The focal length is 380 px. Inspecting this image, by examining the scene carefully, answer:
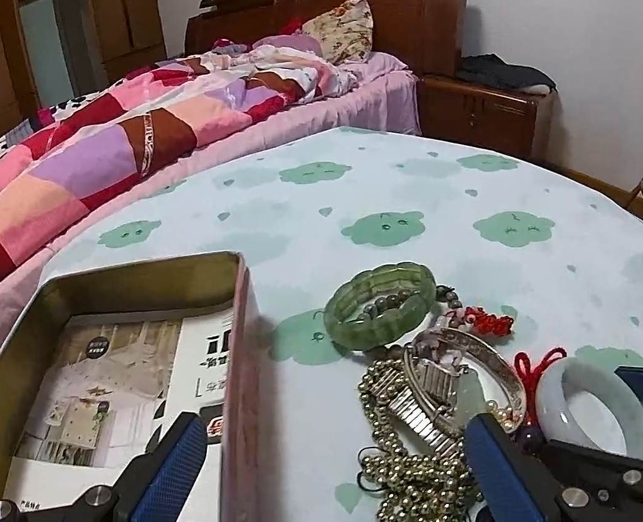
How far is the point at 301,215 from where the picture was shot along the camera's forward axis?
319 millimetres

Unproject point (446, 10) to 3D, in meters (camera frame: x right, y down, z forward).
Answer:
(0.521, -1.124, 1.351)

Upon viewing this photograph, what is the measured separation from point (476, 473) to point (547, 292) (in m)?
0.171

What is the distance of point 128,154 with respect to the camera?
0.804 metres

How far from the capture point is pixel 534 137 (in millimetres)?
1275

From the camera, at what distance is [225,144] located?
0.968 meters

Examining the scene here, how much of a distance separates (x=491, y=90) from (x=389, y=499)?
1564mm

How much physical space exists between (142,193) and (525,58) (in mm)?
1666

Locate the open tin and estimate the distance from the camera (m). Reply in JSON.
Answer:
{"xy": [101, 383], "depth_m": 0.192}

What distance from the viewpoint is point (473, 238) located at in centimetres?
27.3

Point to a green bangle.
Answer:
[381,305]

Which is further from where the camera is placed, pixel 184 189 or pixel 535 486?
pixel 184 189

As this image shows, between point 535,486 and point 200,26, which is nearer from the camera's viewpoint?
point 535,486

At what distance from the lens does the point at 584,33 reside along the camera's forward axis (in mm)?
1156

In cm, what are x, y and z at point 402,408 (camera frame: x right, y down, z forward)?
(3.5, 6.4, 15.5)

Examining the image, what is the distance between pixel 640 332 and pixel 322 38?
5.757 ft

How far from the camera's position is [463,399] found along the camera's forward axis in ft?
0.526

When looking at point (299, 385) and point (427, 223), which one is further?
point (427, 223)

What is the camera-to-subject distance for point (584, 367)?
0.153 meters

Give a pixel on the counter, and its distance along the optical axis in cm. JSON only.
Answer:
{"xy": [455, 210], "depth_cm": 30.5}
